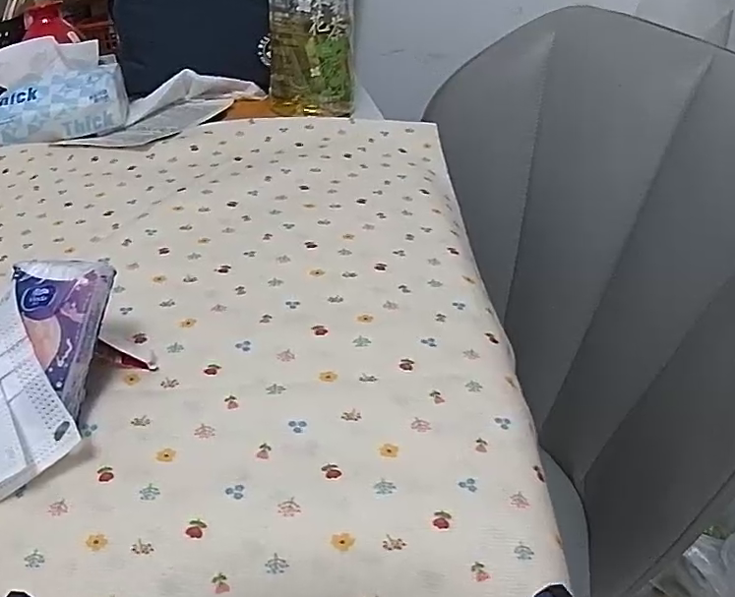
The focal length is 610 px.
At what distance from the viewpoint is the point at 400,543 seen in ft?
0.656

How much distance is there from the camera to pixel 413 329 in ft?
0.996

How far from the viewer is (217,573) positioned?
183 mm

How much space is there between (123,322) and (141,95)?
1.408ft

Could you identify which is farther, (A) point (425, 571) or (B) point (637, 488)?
(B) point (637, 488)

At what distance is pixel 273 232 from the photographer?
1.249 ft

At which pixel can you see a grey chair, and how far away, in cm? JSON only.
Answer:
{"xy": [657, 258], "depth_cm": 52.0}

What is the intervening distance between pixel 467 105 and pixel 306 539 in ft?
1.742

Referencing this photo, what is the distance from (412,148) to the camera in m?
0.532

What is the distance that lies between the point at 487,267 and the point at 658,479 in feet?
0.959

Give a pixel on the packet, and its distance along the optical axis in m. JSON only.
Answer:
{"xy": [62, 317], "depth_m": 0.228}

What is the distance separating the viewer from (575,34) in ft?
1.914

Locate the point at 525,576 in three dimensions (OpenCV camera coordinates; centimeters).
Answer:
(5.9, 9.5, 19.2)

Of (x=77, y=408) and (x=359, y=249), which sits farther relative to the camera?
(x=359, y=249)

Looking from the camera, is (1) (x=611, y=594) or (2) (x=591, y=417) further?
(2) (x=591, y=417)

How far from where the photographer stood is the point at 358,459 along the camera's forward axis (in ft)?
0.758

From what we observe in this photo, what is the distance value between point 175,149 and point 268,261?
21.3 cm

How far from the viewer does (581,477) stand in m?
0.594

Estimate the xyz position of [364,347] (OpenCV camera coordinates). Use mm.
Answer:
(-1, 23, 289)
